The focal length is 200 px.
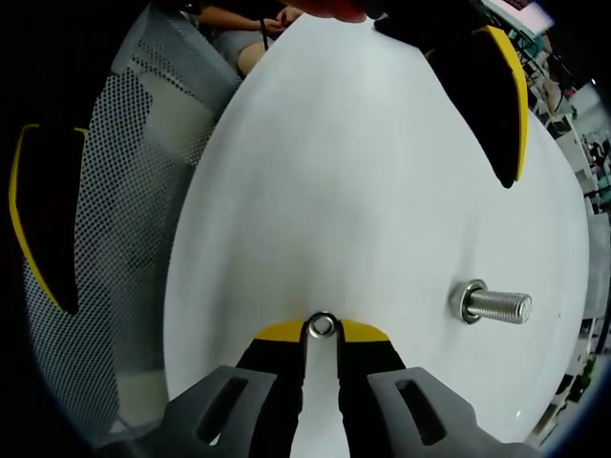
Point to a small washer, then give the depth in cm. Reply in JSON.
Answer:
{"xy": [323, 325], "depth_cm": 12.1}

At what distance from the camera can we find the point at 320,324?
0.12 m

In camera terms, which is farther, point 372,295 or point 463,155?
point 463,155

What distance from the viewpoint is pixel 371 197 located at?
0.443ft

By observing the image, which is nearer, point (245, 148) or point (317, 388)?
point (317, 388)

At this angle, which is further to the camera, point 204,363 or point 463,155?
point 463,155

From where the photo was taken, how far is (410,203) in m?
0.14

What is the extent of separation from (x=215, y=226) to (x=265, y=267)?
0.05m

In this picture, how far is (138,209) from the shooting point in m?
0.12

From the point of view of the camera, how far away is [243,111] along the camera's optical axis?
0.474ft

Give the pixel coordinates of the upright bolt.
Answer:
(492, 305)

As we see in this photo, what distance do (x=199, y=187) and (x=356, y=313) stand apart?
0.14m

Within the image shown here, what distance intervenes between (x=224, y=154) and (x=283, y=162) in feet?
0.16

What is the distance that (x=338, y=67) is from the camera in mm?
158

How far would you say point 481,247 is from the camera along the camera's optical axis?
0.13m

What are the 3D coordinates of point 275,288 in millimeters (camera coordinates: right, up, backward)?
(-24, -35, -124)

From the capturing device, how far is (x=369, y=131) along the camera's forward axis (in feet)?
0.47

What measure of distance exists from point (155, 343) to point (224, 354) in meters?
0.07

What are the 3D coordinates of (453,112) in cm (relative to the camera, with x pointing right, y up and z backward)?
(15.8, 13.6, -15.6)
